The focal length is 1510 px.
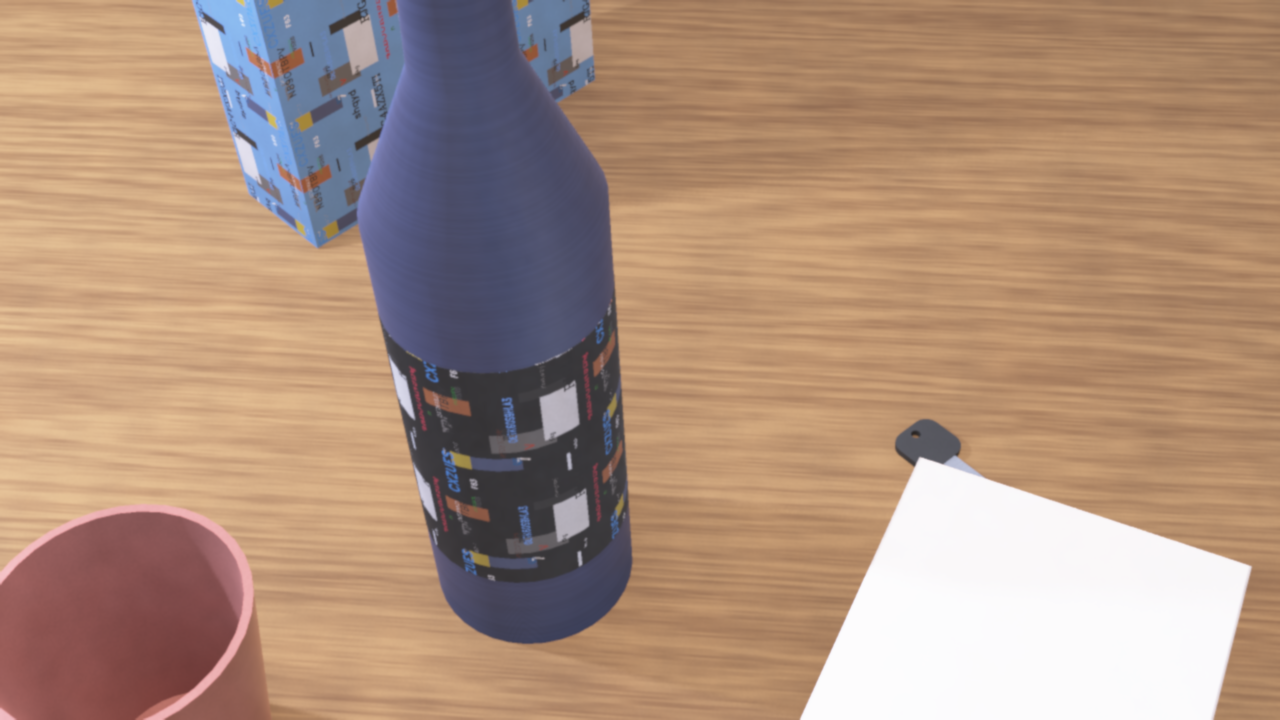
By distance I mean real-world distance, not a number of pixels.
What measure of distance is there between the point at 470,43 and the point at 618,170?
14.03 inches

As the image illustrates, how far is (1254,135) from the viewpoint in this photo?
0.754 metres

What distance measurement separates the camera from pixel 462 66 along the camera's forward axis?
40.2cm

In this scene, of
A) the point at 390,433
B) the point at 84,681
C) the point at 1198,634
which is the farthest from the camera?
the point at 390,433

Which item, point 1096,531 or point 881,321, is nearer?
point 1096,531

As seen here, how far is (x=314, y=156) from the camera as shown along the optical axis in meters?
0.687

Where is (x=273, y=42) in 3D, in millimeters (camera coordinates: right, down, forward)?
(-154, -134, 637)

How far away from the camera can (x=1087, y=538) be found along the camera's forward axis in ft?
1.541

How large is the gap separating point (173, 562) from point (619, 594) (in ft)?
0.542

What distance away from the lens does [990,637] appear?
0.447 metres

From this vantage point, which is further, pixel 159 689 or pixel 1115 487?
pixel 1115 487

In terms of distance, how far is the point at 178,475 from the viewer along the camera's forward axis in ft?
2.060

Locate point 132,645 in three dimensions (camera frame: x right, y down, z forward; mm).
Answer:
(-178, 100, 530)

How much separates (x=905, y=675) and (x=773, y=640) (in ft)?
0.421

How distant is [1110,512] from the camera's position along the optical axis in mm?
598

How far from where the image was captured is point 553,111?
0.431 meters

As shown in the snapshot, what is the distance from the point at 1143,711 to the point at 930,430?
21.1 cm
